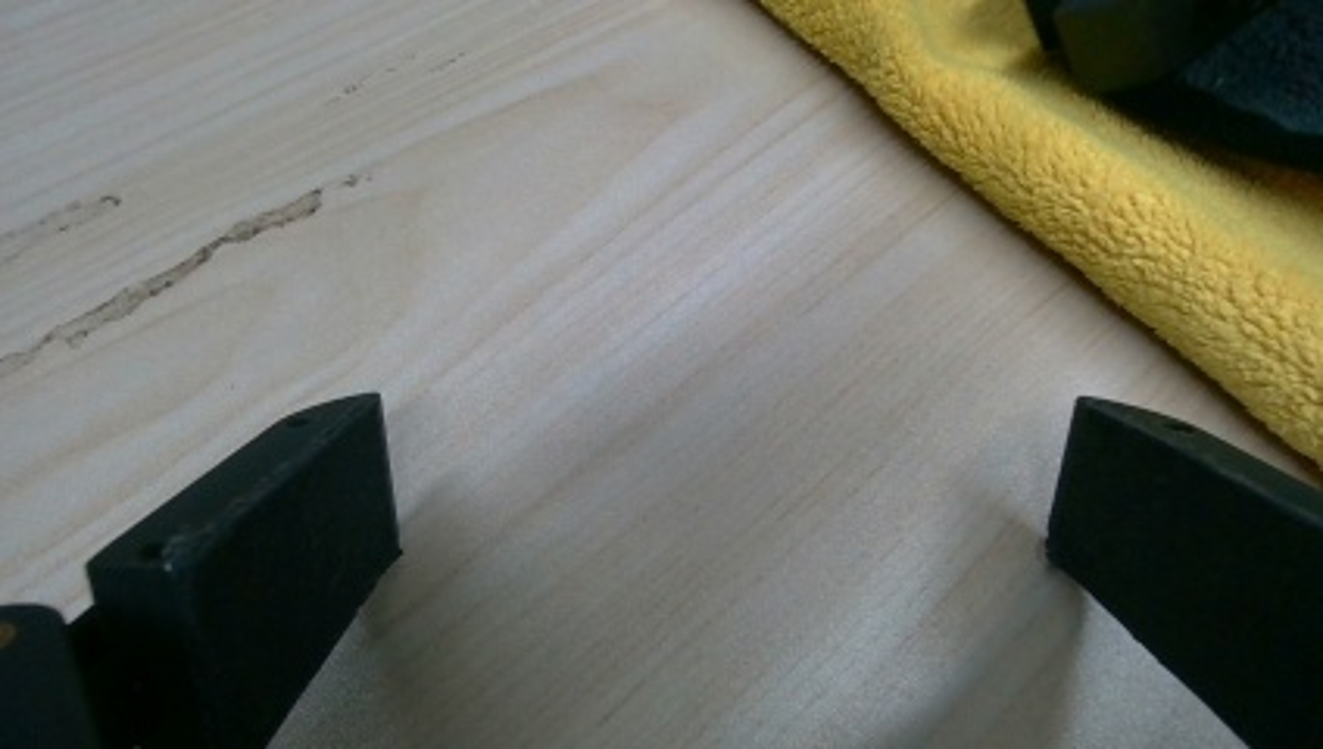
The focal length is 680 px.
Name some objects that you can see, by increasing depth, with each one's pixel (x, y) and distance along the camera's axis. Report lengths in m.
1. black object: [207, 622], 0.063 m
2. black object: [1205, 550], 0.073 m
3. yellow towel: [1218, 254], 0.103 m

